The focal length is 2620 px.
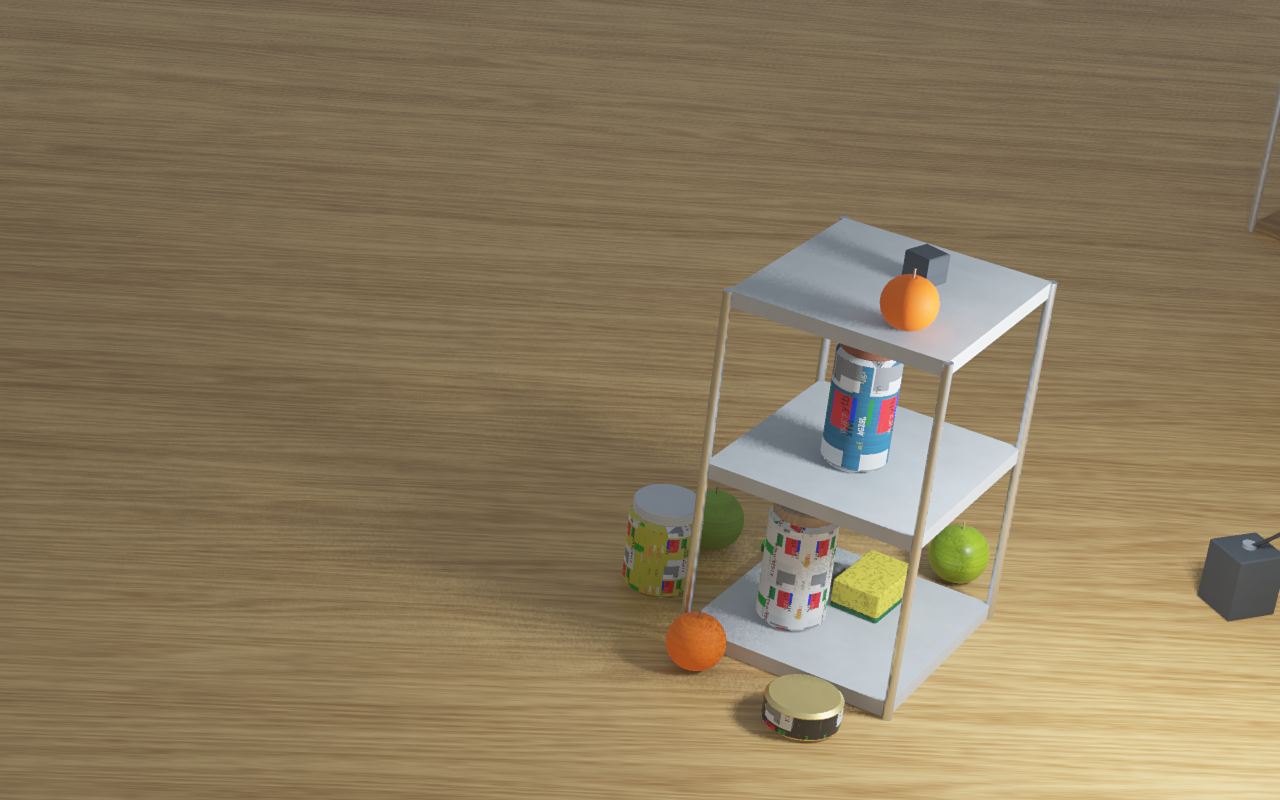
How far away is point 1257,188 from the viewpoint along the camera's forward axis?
13.765ft

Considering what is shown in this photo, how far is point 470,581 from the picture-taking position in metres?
2.961

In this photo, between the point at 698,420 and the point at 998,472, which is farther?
the point at 698,420

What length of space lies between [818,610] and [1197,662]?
44.7cm

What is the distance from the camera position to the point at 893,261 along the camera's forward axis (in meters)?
2.834

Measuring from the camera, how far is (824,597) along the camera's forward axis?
2897mm

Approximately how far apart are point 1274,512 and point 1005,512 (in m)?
0.550

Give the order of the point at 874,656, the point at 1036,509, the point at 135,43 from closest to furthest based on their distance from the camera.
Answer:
the point at 874,656
the point at 1036,509
the point at 135,43

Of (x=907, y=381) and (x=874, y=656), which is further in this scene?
(x=907, y=381)

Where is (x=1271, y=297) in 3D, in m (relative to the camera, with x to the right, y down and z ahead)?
(0.962, -0.156, 3.982)

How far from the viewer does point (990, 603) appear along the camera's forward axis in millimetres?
3000

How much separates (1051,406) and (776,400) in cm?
38.4

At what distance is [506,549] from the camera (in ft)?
9.960

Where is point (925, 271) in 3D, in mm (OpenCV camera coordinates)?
(302, -136, 2765)

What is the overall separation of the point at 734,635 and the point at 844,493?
0.735ft

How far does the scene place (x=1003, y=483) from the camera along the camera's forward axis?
332.4 centimetres

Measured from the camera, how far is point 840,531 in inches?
124.49
